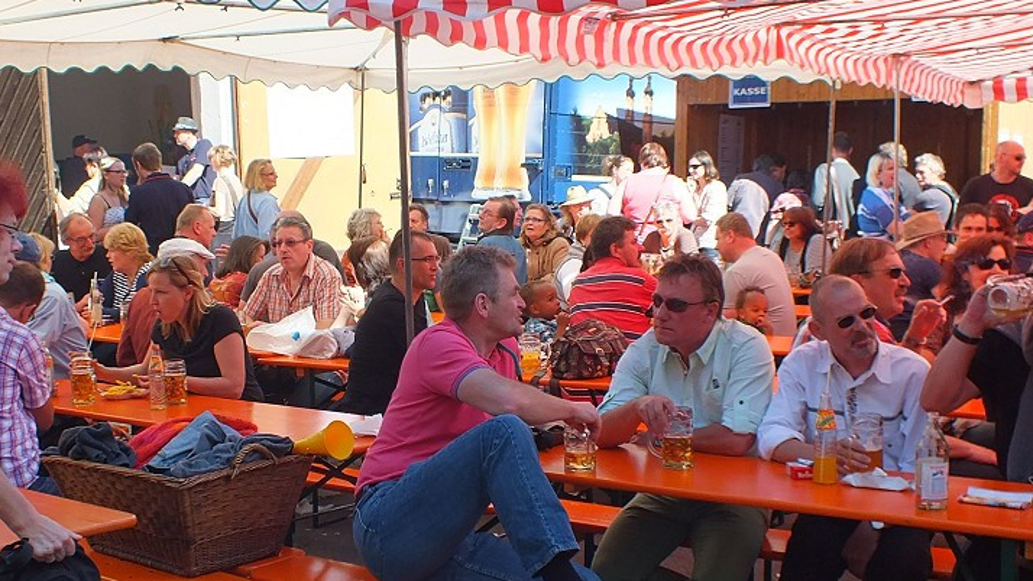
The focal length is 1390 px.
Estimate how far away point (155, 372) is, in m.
5.477
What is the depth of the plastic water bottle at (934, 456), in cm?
348.4
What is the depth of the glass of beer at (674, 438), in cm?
400.8
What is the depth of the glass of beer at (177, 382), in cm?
544.1
